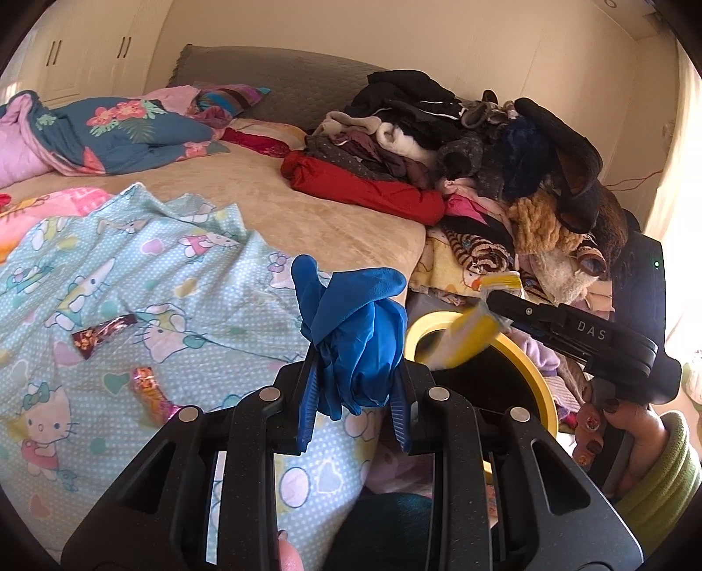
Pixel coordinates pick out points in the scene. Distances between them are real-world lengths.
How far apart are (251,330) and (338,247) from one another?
28.7cm

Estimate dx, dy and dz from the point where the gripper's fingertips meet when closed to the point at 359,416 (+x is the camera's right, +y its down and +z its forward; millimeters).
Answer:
(9, 106, 123)

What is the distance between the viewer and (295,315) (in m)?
0.318

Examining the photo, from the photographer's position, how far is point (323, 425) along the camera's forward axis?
0.223 metres

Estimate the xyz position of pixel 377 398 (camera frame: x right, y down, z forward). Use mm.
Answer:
(10, 43, 91)

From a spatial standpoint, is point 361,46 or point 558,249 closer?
point 558,249

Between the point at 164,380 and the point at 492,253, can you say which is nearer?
the point at 164,380

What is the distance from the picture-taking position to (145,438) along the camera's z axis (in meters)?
0.141

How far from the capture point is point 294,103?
126.9 cm

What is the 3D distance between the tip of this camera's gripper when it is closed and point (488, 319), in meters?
0.134

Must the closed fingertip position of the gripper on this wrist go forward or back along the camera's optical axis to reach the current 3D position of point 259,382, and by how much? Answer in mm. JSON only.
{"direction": "forward", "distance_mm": 105}

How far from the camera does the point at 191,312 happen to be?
27.2 cm

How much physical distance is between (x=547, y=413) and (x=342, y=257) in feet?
1.463

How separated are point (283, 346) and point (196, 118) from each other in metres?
1.142

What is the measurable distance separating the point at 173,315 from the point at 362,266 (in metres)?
0.334

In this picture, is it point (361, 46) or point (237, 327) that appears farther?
point (361, 46)

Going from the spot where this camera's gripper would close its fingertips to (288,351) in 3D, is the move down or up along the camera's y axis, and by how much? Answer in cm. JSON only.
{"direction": "down", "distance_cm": 4.0}

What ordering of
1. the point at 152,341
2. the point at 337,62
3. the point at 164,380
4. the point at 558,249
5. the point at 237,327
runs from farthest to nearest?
1. the point at 337,62
2. the point at 558,249
3. the point at 237,327
4. the point at 152,341
5. the point at 164,380

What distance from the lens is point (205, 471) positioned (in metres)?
0.049

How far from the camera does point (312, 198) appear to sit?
2.413ft

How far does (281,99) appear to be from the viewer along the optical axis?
4.170ft

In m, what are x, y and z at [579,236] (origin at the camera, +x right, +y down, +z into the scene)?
(0.736, -0.137, 0.630)

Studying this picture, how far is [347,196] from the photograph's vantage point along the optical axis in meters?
0.765

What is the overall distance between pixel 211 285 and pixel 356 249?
31.6 cm

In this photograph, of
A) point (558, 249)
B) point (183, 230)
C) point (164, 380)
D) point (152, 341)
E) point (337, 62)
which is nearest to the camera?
point (164, 380)

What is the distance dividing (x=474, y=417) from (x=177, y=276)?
1.151ft

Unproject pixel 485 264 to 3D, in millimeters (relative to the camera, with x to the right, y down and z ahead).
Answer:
(435, -48, 792)
